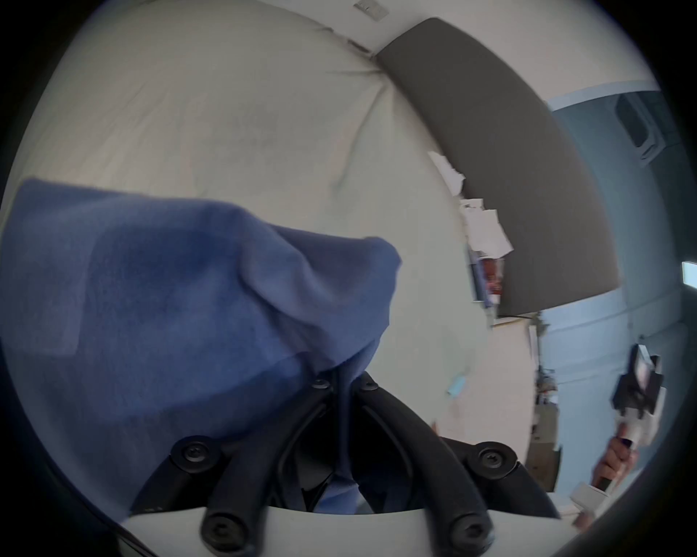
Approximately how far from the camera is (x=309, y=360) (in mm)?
102

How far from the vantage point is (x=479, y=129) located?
19.50 inches

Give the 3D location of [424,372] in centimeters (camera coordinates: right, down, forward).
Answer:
(9.0, 11.1, 22.0)

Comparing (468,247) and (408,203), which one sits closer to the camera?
(408,203)

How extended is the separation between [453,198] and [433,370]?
46.4 cm

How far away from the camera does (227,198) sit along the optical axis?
4.62 inches

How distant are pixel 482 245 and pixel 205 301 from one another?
0.657 m

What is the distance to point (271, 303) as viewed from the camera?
0.098m

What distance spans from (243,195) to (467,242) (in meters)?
0.527

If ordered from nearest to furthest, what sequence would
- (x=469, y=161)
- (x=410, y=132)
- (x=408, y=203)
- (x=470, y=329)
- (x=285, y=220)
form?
(x=285, y=220)
(x=408, y=203)
(x=470, y=329)
(x=410, y=132)
(x=469, y=161)

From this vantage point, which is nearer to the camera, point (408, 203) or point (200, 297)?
point (200, 297)

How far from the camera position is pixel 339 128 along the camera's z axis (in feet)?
0.731

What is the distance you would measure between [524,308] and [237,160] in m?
0.765

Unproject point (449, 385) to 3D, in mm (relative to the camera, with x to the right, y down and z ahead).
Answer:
(151, 158, 259)

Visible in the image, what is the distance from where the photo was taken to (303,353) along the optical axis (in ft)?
0.335

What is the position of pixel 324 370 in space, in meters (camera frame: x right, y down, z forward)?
(-0.013, 0.047, 0.101)

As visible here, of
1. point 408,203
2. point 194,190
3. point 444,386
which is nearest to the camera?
point 194,190

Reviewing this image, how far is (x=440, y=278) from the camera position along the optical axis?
30.2 cm

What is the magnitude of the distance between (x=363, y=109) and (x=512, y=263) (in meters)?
0.596

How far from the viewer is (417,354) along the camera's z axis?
8.57 inches

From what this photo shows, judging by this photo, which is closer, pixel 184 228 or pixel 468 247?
pixel 184 228

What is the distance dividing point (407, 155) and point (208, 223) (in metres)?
0.385

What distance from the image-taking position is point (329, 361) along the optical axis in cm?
10.1
